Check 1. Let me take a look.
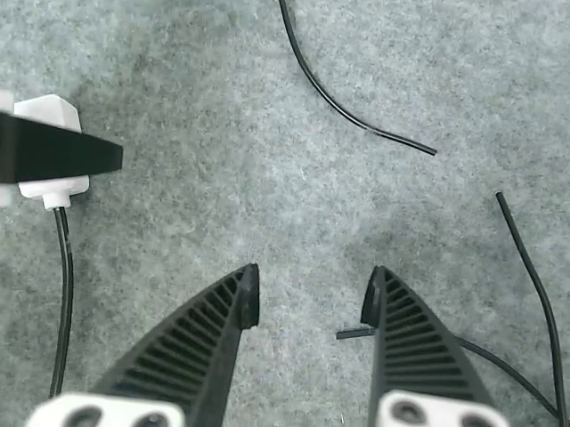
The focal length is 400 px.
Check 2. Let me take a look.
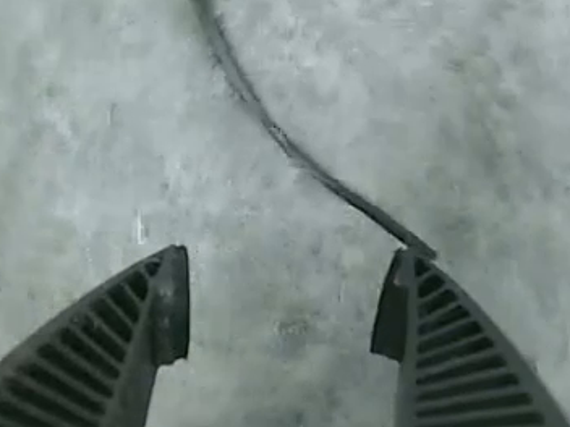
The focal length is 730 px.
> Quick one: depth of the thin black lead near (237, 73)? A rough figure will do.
184 millimetres
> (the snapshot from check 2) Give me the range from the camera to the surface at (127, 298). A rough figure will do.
116 millimetres
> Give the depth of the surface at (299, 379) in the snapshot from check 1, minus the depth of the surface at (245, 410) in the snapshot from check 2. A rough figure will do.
33 millimetres
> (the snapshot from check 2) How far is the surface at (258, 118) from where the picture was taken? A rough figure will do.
184 millimetres
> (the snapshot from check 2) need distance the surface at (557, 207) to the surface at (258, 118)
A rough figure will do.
88 millimetres
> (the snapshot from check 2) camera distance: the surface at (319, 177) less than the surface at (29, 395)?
no
